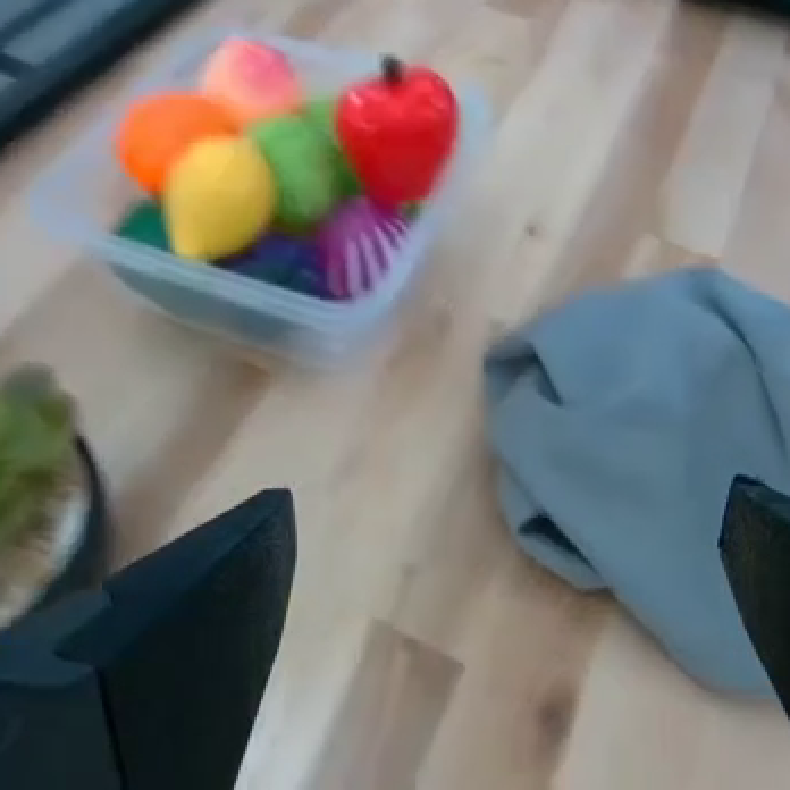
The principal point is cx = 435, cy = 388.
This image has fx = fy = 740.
What is the position of the green ball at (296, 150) in meters, measured from the camera along the axes x forward, y right, z down?
[0.331, -0.063, -0.107]
where is the red toy apple relative to the camera? answer as x, y, z in meters, using x forward, y right, z down.
[0.311, -0.017, -0.114]
